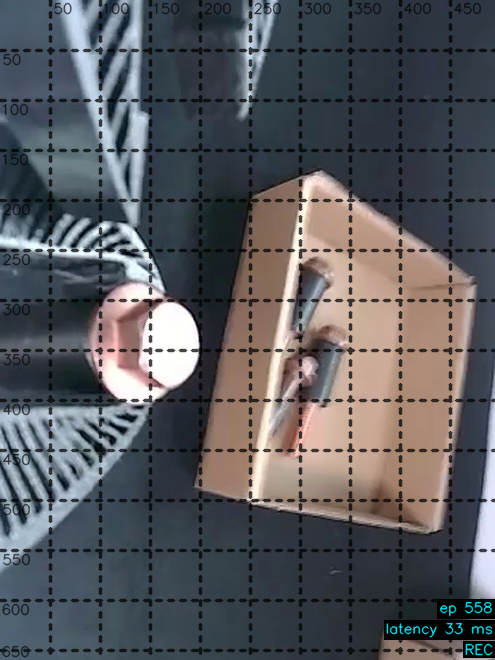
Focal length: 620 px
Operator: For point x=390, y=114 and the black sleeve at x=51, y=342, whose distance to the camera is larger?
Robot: Point x=390, y=114.
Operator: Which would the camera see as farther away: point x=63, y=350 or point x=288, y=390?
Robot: Point x=288, y=390.
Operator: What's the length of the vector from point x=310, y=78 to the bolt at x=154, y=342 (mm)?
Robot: Roughly 319 mm.
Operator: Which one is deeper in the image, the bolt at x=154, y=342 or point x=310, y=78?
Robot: Point x=310, y=78.
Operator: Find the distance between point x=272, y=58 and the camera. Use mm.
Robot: Roughly 363 mm.
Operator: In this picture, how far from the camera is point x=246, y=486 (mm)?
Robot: Roughly 281 mm.
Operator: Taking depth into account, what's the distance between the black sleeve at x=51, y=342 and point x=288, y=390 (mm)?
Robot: Roughly 231 mm.
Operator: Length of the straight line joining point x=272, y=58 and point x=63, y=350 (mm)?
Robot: Roughly 298 mm.
